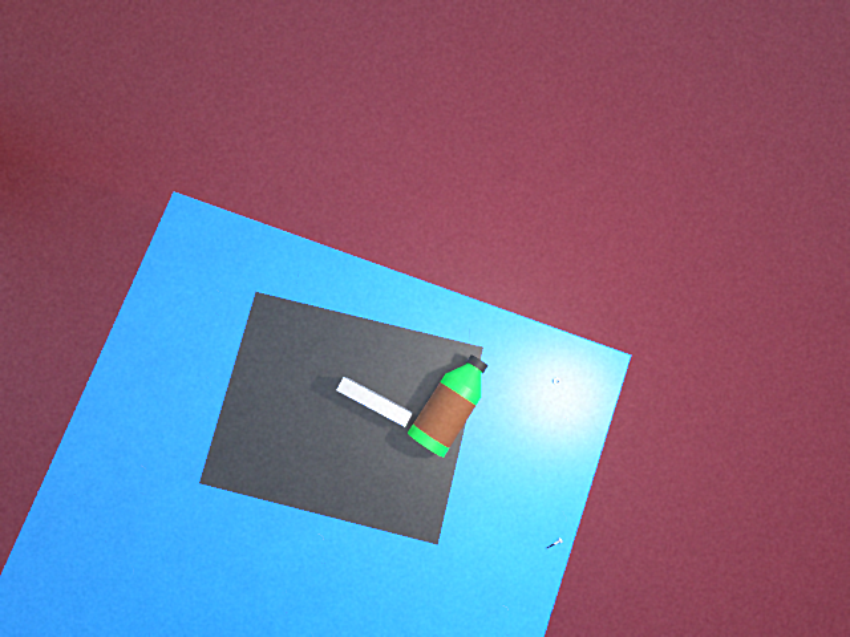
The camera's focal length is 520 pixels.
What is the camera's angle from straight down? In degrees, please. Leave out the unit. 8
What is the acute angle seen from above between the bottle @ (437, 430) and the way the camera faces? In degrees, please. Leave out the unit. 33
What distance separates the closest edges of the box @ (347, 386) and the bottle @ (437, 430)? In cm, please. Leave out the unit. 0.7
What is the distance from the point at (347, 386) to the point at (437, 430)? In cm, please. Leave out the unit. 14.1
